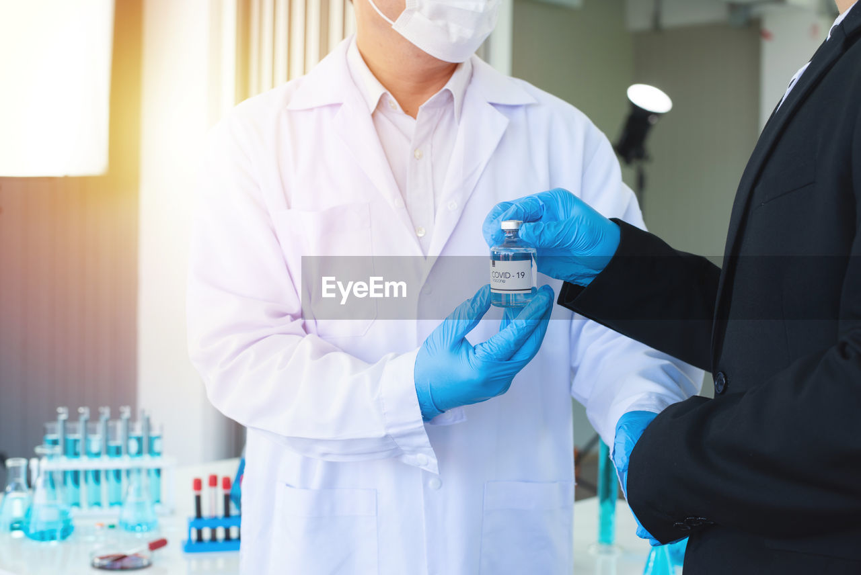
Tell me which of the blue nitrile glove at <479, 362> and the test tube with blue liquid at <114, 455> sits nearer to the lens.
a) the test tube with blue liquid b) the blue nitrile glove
b)

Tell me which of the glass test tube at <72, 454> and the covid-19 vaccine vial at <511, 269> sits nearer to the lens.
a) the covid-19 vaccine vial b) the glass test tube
a)

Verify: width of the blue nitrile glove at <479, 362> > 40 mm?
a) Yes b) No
a)

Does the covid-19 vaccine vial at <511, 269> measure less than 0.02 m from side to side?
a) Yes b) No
b)

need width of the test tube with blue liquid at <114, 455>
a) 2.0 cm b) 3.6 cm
a)

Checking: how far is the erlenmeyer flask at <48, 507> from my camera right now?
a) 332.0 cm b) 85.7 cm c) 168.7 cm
c)

